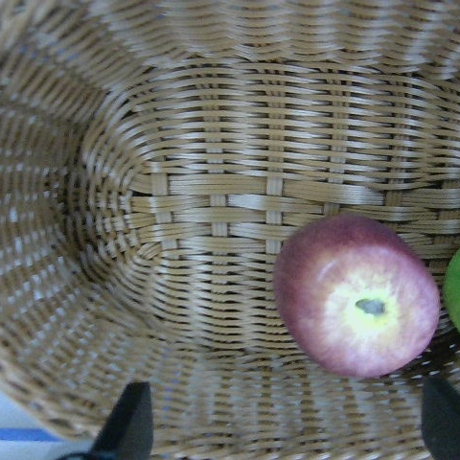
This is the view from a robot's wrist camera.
<question>Wrist camera view: which way, up or down, to aim the gripper at the red apple? Use a full sentence.</question>
<answer>Pointing the TCP at the red apple means moving it in the image up.</answer>
<question>What lateral correction lines the TCP up with the red apple? Use centimetres. A rough figure will do. Use a full sentence.</question>
<answer>Measured left/right from the fingertips, the red apple sits 3 cm right.</answer>
<question>depth from camera for the red apple
Use centimetres. A rough figure will do. Use a full sentence.</question>
<answer>The distance between the lens and the red apple is 18 cm.</answer>
